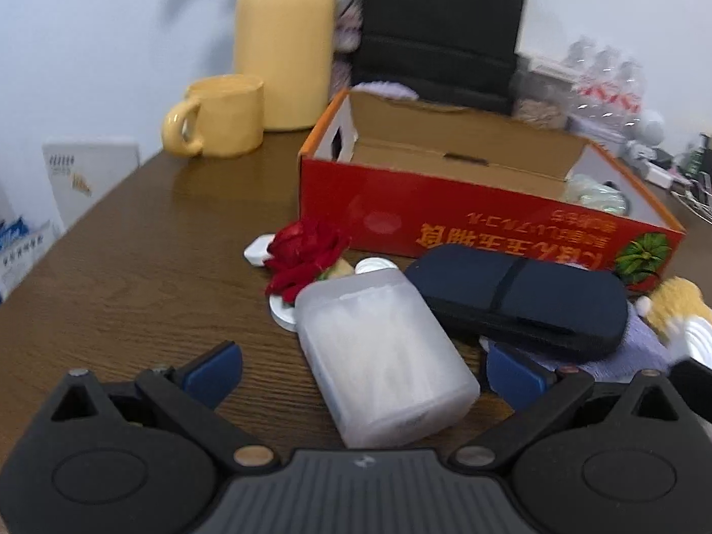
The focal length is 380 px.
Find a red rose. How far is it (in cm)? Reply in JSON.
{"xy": [304, 248], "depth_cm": 21.0}
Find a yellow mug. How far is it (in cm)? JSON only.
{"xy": [219, 111], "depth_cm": 36.8}
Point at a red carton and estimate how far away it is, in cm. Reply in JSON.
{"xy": [411, 177], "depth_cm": 24.1}
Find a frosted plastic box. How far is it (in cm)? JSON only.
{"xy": [391, 377], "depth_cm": 16.0}
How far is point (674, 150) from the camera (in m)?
0.656
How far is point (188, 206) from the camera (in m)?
0.315
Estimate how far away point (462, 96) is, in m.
0.578
